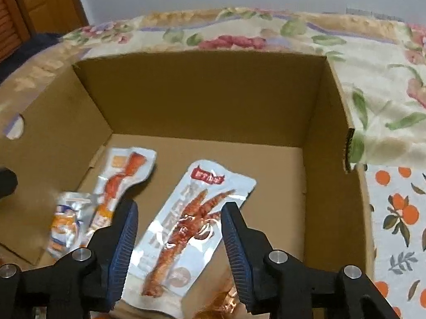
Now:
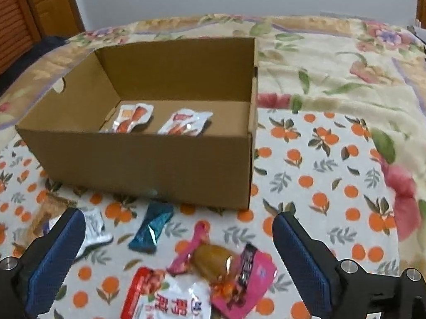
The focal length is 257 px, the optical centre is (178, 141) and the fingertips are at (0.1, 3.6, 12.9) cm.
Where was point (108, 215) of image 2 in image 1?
out of view
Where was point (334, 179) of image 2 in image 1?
[412, 283]
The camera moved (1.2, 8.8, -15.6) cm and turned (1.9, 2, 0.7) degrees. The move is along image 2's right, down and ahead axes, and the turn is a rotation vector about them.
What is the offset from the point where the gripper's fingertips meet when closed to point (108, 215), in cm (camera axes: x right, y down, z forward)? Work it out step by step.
In image 1: out of view, so can't triangulate
Estimated depth ≈ 32.5 cm
Right of the camera ≈ -9.4 cm
Down from the camera ≈ 9.9 cm
Offset = (right, down, depth) − fingertips = (-9.4, 9.9, 32.5) − (0.1, 3.6, 12.9) = (-9.5, 6.3, 19.6) cm
Would closing now pinch that exact spot? no
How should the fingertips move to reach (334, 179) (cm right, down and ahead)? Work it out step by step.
In image 1: (412, 283)
Lens distortion: too large to triangulate
Estimated depth ≈ 29.6 cm
Right of the camera ≈ 21.0 cm
Down from the camera ≈ 5.2 cm
Offset = (right, down, depth) − fingertips = (21.0, 5.2, 29.6) − (0.1, 3.6, 12.9) = (20.9, 1.6, 16.7) cm
Would closing now pinch that exact spot? no
